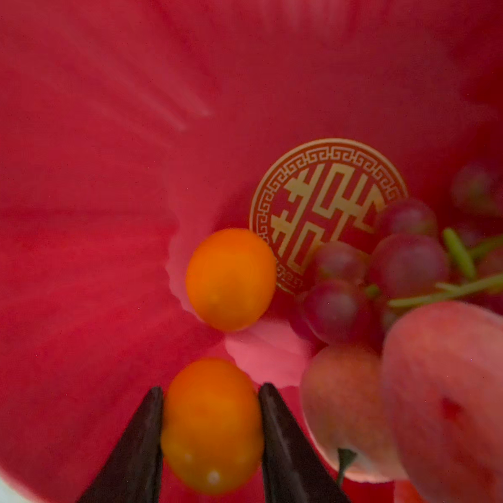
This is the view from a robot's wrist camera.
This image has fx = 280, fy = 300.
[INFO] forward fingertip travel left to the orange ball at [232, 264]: 1.5 centimeters.
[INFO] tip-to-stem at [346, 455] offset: Right 4.1 centimeters, down 0.3 centimeters, back 1.5 centimeters.
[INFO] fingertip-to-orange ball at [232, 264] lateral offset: Right 0.8 centimeters.
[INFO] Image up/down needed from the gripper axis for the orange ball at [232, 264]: Up.
